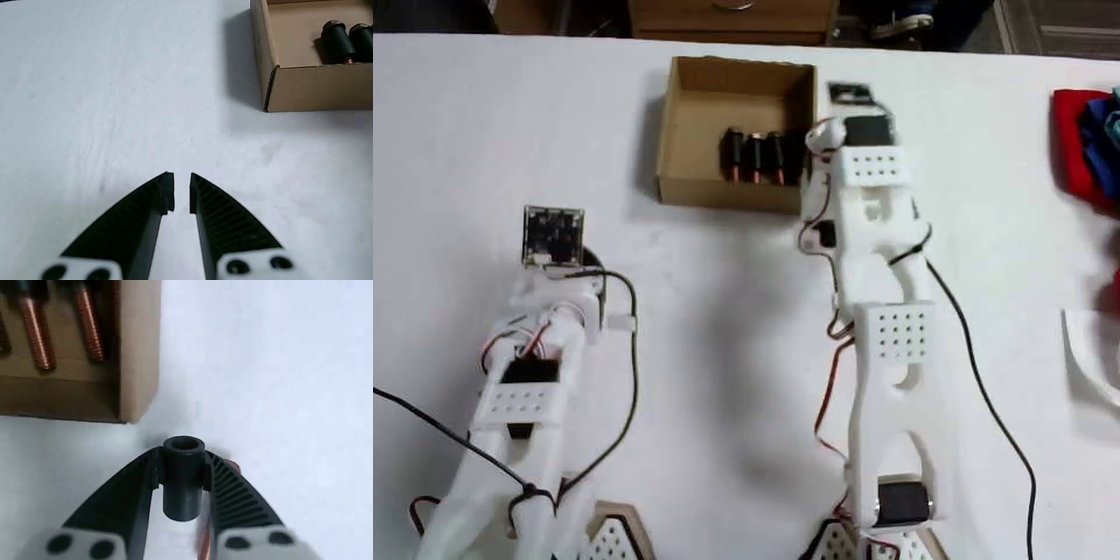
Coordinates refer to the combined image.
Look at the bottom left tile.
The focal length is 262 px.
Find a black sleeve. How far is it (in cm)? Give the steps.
Location: (183, 478)
Edges: (179, 521), (186, 435)
Apparent size = √((186 - 179)² + (521 - 435)²) = 86 px
Physical size ≈ 4.2 cm
Distance = focal length × physical size / apparent size = 262 × 4.2 / 86 = 12.8 cm
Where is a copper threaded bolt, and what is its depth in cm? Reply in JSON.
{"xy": [202, 546], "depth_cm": 16.7}
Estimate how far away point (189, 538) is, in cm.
17.1
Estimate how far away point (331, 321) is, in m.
0.12
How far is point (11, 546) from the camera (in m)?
0.18
